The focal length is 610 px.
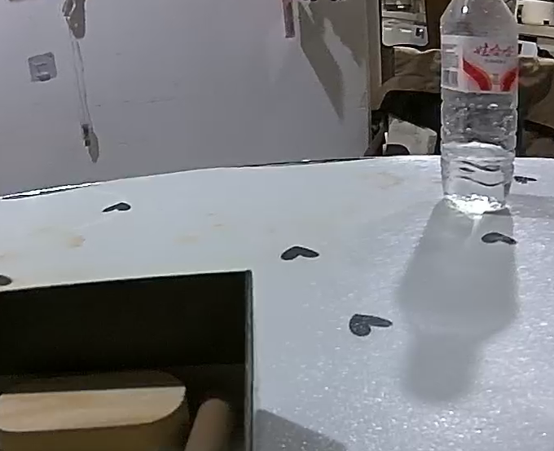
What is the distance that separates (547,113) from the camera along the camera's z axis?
1.160 metres

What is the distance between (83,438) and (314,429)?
0.098 m

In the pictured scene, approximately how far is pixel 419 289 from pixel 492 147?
0.191m

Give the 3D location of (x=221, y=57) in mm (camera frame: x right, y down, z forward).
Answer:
(-108, -343, 1196)

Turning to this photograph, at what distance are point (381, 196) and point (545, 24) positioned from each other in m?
2.425

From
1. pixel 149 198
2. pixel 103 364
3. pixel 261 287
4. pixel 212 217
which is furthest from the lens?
pixel 149 198

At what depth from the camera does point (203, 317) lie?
9.84 inches

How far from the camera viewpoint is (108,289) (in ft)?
0.810

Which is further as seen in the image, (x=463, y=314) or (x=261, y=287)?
(x=261, y=287)

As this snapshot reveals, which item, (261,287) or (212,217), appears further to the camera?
(212,217)

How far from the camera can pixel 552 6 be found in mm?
2482

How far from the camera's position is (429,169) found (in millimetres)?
644

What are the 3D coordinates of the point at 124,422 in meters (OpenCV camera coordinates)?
(-0.059, 0.075, 0.221)

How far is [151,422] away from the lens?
0.221 metres

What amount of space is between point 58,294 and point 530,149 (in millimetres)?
1145

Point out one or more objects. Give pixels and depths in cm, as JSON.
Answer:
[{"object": "wooden block", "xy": [91, 419], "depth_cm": 22.3}, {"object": "black box", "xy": [42, 316], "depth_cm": 25.0}]

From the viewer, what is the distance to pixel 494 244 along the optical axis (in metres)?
0.442

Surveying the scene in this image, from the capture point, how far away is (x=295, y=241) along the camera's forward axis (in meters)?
0.465
